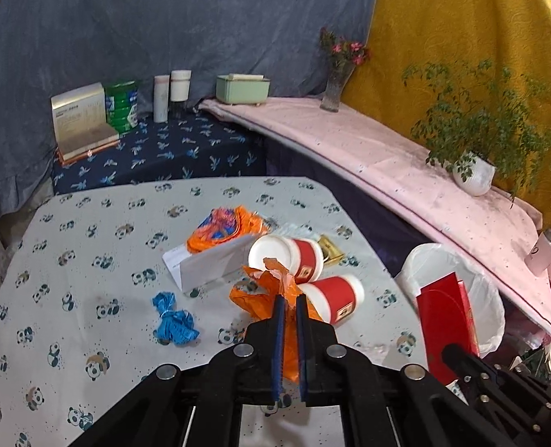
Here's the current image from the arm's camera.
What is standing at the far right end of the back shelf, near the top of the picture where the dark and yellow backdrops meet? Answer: It is a vase holding reddish flowers.
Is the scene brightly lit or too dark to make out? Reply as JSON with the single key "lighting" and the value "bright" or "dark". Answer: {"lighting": "bright"}
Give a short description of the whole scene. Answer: A table with a patterned covering holds an open white box, red and white cylinders, and crumpled orange and blue wrappers. Behind it and to the right are raised surfaces with containers, flowers and a potted plant, against dark and yellow backdrops. Black gripper fingers reach in from the bottom of the view.
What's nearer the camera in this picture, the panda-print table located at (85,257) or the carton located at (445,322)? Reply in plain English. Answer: That would be the carton.
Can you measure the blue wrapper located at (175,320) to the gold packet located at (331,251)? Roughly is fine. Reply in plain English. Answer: I get 10 in.
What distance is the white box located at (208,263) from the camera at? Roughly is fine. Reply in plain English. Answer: It's about 11 in away.
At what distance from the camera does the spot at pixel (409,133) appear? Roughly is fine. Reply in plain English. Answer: 41 in.
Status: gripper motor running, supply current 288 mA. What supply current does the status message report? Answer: The status message reports a supply current of 288 mA.
